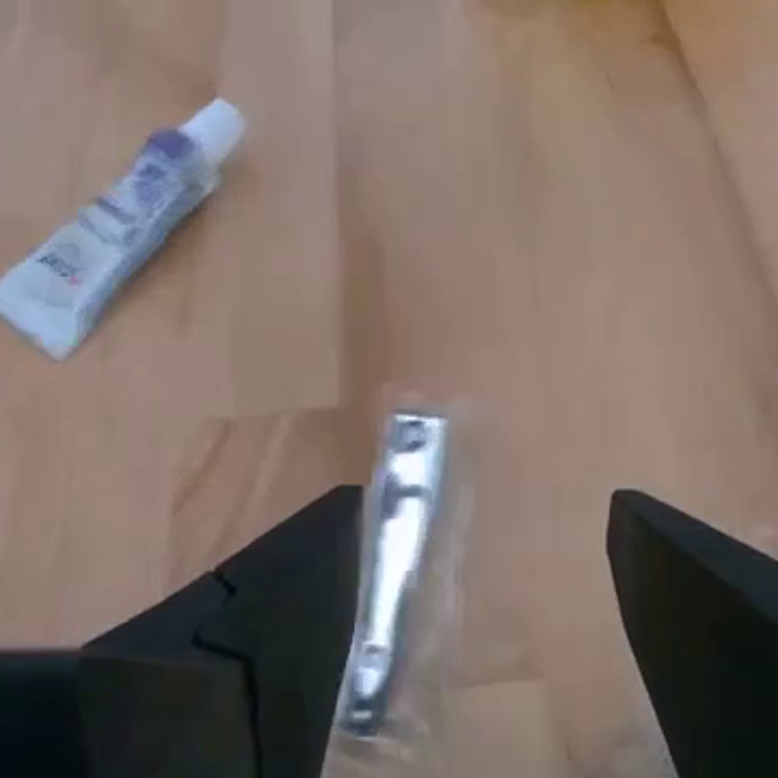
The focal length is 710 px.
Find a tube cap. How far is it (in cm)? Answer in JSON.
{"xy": [212, 128], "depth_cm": 23.6}
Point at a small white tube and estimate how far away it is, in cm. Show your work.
Location: (55, 292)
Endpoints: (20, 331), (238, 113)
Size in the image = √((238 - 20)² + (331 - 113)²) = 308 px
Real size ≈ 10.1 cm
Depth = focal length × real size / size in the image = 710 × 10.1 / 308 = 23.3 cm
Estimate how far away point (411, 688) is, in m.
0.17
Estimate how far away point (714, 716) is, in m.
0.07
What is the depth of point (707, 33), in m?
0.28
